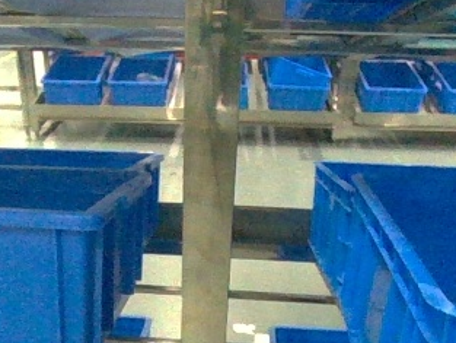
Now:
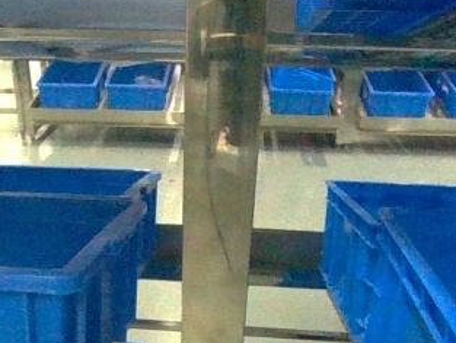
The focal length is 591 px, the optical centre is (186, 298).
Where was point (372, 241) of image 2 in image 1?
[348, 205]
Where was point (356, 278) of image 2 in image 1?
[337, 241]
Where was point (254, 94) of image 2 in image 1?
[236, 56]
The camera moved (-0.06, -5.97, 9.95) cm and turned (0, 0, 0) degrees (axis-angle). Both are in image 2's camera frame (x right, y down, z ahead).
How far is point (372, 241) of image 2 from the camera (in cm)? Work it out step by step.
Match in image 1: (348, 205)
Lens distortion: small
With the camera's turn undone = (348, 205) rotated by (0, 0, 0) degrees = (348, 205)
Parallax in y = 205 − 241 = -36 px
Pixels from centre = 205 − 298 = -93 px
Depth = (focal length × move down − pixels from centre × move ahead) ÷ parallax = (591 × (-5.97) − (-93) × 9.95) ÷ (-36) = (-3528.27 − (-925.35)) ÷ (-36) = -2602.92 ÷ (-36) = 72.3 cm
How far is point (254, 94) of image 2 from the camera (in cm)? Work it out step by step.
Match in image 1: (236, 56)
Lens distortion: small
With the camera's turn undone = (236, 56) rotated by (0, 0, 0) degrees = (236, 56)
Parallax in y = 56 − 94 = -38 px
Pixels from centre = 56 − 298 = -242 px
Depth = (focal length × move down − pixels from centre × move ahead) ÷ parallax = (591 × (-5.97) − (-242) × 9.95) ÷ (-38) = (-3528.27 − (-2407.9)) ÷ (-38) = -1120.37 ÷ (-38) = 29.5 cm
